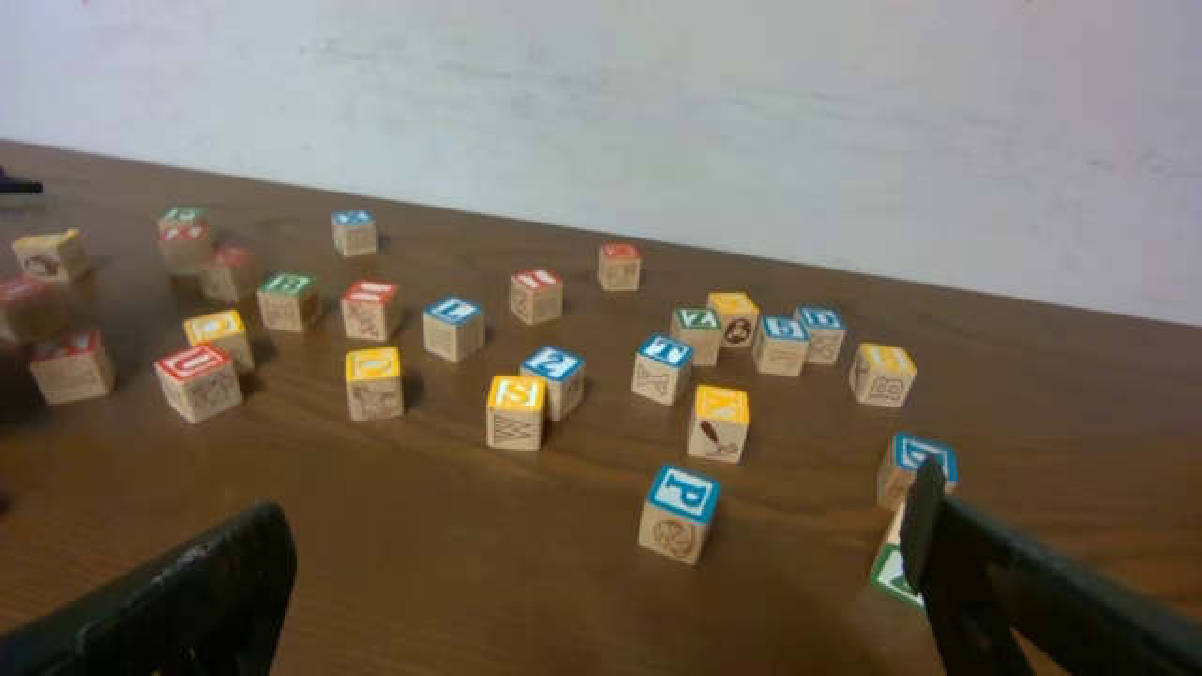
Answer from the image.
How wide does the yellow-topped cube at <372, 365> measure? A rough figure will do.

3 centimeters

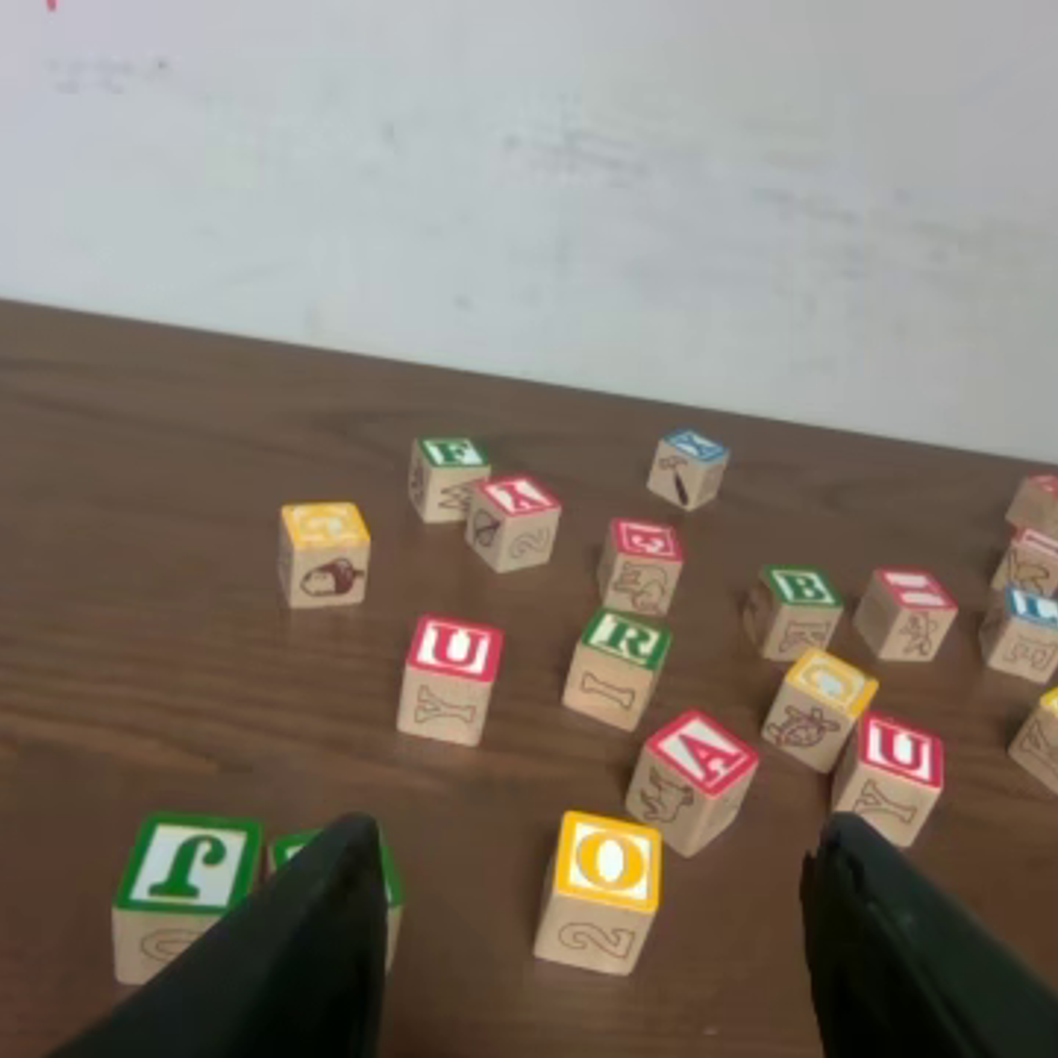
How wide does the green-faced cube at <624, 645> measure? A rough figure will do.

3 centimeters

